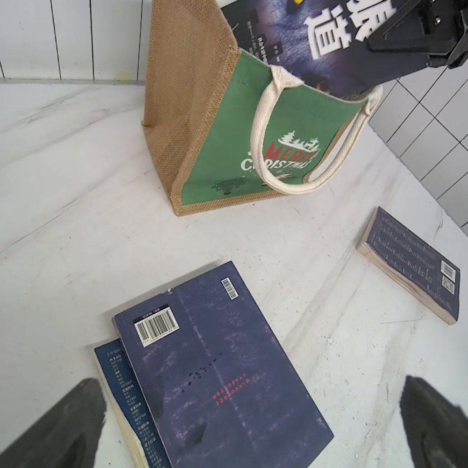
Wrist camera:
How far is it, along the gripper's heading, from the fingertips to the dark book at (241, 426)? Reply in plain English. The along-axis distance from the fingertips to the dark book at (241, 426) works out to 4 inches.
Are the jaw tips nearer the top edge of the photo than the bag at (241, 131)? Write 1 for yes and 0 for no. 0.
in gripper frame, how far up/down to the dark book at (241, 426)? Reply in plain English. The up/down offset of the dark book at (241, 426) from the tool axis, in the gripper's own frame, is 8 inches down.
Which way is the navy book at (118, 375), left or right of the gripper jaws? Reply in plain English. For alignment with the navy book at (118, 375), the direction of travel is left.
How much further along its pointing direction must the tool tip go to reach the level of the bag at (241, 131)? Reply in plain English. Along the gripper's pointing direction, the bag at (241, 131) lies ahead of the fingertips by 11 inches.
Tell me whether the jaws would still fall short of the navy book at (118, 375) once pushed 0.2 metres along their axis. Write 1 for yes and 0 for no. 0
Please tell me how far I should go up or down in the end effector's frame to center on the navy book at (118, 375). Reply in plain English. The up/down offset of the navy book at (118, 375) from the tool axis, in the end effector's frame, is 6 inches down.
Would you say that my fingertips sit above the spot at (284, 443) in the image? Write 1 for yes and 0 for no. 1.
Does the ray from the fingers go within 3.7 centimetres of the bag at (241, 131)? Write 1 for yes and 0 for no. 1
